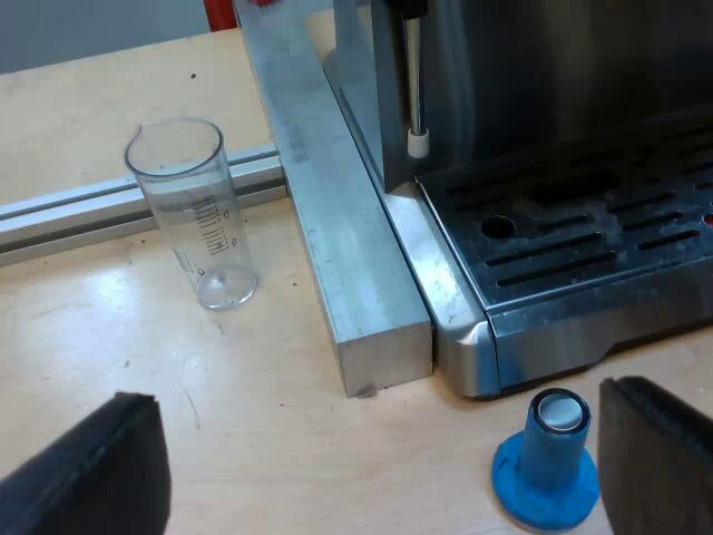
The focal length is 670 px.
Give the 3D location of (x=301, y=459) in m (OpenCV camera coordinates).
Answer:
(-0.034, 0.094, 0.361)

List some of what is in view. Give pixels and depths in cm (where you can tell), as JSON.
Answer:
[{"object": "espresso machine", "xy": [556, 110], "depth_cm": 41.2}, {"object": "table", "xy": [90, 334], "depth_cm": 43.3}, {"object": "blue tamper", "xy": [545, 463], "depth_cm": 29.9}, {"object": "aluminium bar", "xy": [335, 222], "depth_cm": 40.7}, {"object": "steam wand", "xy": [416, 89], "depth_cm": 36.6}, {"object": "measuring glass", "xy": [194, 217]}]

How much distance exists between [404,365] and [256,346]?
9.9 centimetres

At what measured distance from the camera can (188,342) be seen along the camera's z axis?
42.2 cm

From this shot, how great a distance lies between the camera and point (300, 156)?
1.491 feet

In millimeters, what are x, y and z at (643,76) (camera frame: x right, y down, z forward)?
(167, -125, 411)

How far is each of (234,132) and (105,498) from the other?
1.671 ft

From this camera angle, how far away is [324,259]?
38.6cm

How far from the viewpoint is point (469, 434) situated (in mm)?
362

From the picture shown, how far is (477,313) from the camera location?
34.4cm

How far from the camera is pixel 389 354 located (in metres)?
0.362

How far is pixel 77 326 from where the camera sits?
44.0cm

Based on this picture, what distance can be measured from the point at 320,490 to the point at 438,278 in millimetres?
128

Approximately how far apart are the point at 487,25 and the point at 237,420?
0.834 feet

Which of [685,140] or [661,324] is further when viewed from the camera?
[685,140]

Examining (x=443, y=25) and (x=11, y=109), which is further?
(x=11, y=109)

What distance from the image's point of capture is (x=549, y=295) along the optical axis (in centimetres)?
34.7

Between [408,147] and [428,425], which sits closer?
[428,425]
